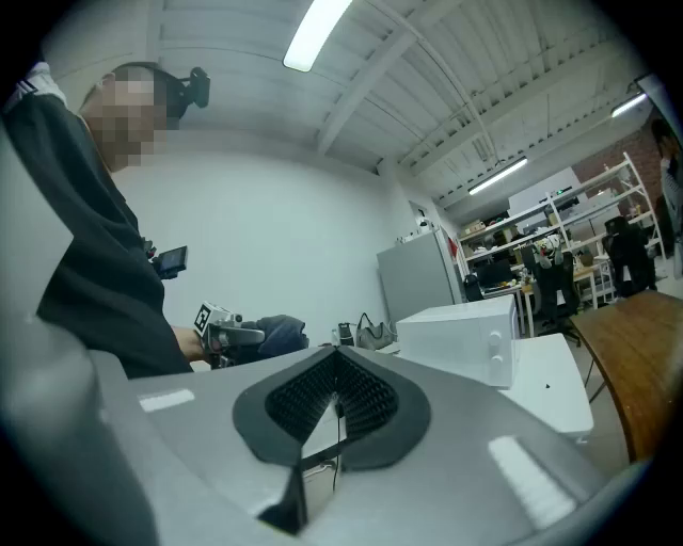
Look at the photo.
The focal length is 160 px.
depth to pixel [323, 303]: 111.8 cm
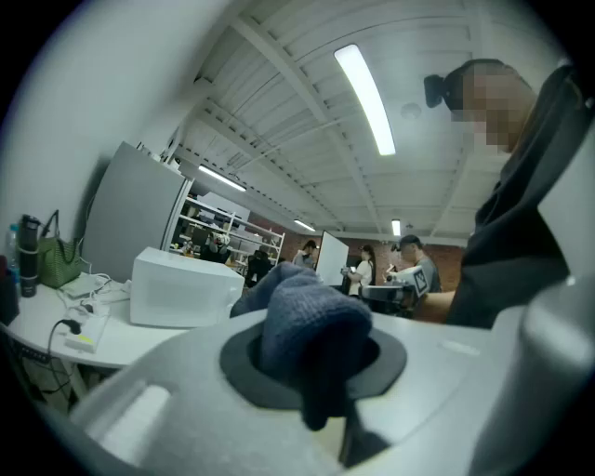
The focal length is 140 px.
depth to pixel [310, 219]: 522.4 cm
